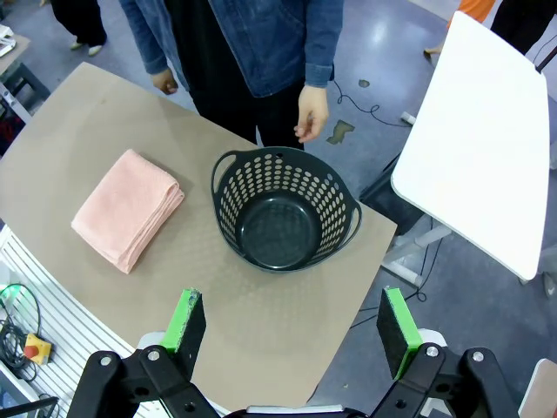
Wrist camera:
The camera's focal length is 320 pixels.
the towel at pixel column 128, row 209 distance from lens (mm): 682
point column 436, row 27 distance from lens (mm): 2424
point column 46, row 77 distance from lens (mm): 1939
point column 238, row 225 distance from lens (mm): 731
point column 379, row 57 distance from lens (mm): 2156
point column 228, row 204 distance from lens (mm): 657
